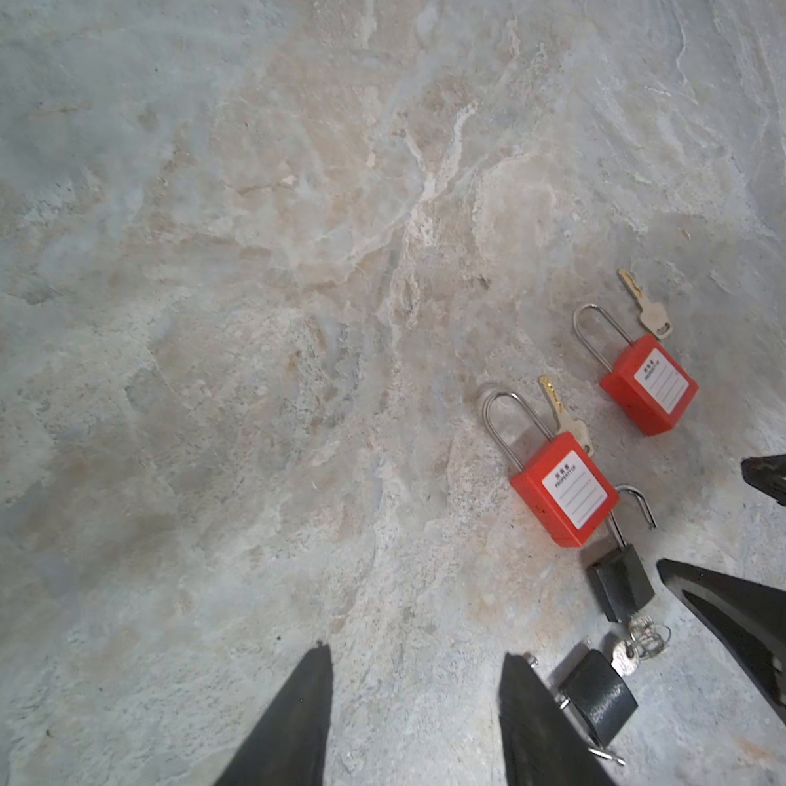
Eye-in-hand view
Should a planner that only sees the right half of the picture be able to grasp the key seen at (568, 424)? Yes
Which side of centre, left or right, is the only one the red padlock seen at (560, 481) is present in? Right
